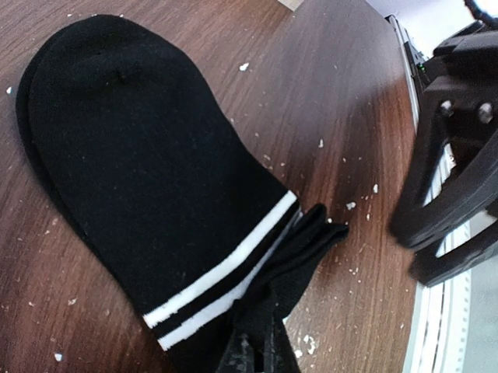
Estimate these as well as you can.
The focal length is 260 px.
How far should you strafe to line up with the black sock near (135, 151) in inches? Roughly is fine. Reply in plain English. 2 in to the left, approximately.
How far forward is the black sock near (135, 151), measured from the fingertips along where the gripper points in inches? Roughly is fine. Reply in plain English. The black sock near (135, 151) is 1 in ahead.
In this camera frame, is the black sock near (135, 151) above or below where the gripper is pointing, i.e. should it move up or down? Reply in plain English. The answer is up.
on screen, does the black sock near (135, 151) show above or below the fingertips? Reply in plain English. In the frame, the black sock near (135, 151) is above the fingertips.
